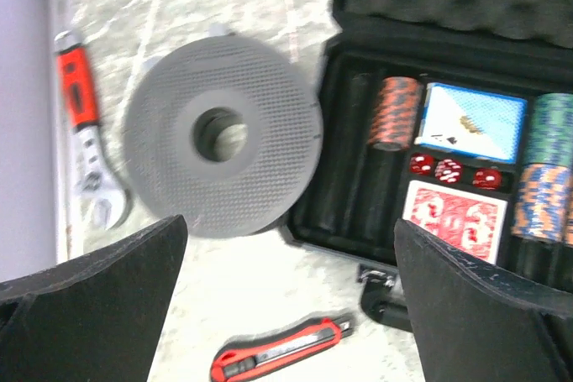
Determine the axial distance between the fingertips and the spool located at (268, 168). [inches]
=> 5.6
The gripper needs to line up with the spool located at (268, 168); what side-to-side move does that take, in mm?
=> left by 28
